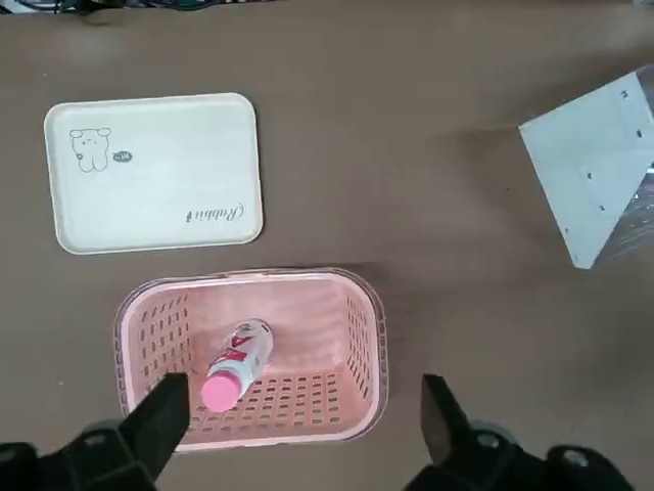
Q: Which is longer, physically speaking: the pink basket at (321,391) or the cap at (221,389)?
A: The pink basket.
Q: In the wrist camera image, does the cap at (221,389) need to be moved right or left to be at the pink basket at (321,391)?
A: Right.
